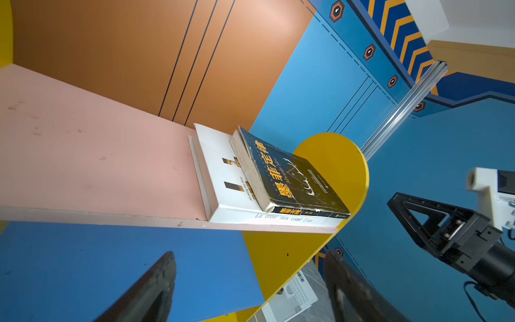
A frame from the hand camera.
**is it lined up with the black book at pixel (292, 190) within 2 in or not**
nope

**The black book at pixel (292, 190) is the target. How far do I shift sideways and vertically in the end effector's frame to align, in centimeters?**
The sideways and vertical offset from the gripper's axis to the black book at pixel (292, 190) is 6 cm right and 7 cm down.

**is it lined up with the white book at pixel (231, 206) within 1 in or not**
nope

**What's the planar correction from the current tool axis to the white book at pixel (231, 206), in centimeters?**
It's 2 cm left and 4 cm down in the gripper's frame.

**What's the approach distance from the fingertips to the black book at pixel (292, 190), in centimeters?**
Looks like 16 cm.

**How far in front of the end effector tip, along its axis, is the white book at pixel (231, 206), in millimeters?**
87 mm from the fingertips.

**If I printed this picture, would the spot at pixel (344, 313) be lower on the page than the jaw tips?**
Yep.

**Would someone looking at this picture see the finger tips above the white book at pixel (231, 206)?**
Nope.

